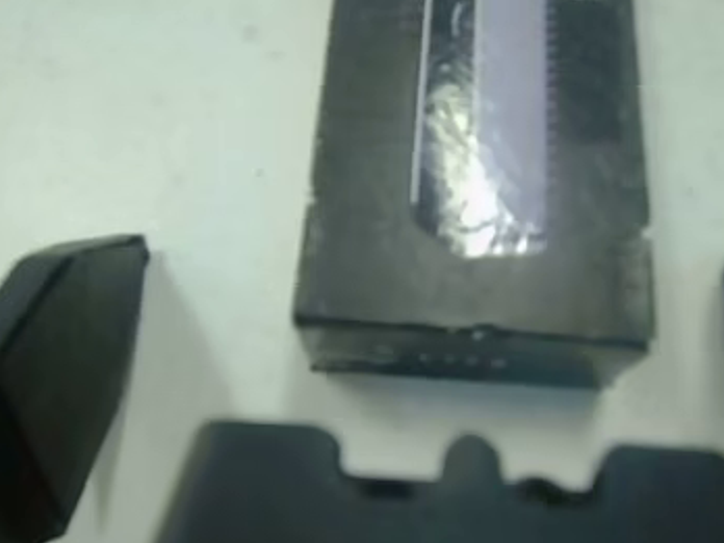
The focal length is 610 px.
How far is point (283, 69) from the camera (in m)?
0.132
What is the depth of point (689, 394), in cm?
11.1
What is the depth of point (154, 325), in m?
0.112
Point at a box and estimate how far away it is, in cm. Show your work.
Pixel: (475, 234)
Opposite edges: (324, 91), (638, 109)
Apparent span = sqrt((638 - 324)**2 + (109 - 91)**2) = 315 px
Real span ~ 5.3 cm
Depth = focal length * real span / apparent span = 610 * 5.3 / 315 = 10.3 cm
